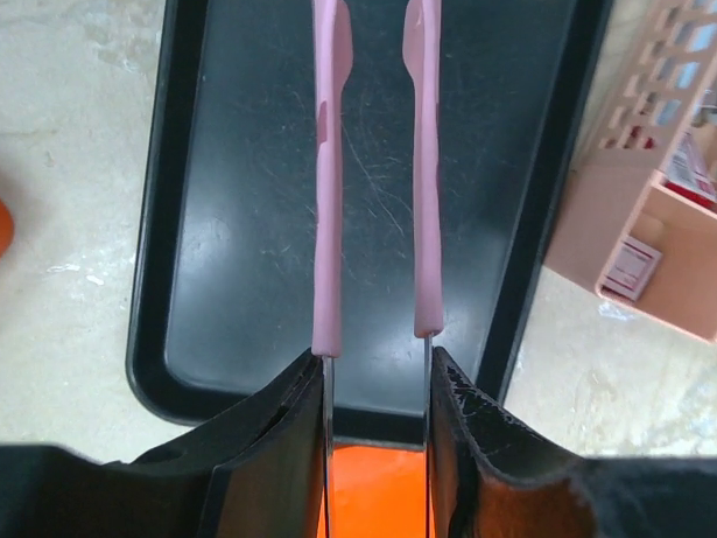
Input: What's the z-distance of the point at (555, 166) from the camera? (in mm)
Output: ~301 millimetres
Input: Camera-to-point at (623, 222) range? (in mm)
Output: ~243 millimetres
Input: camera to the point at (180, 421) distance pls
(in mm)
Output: ~321 millimetres
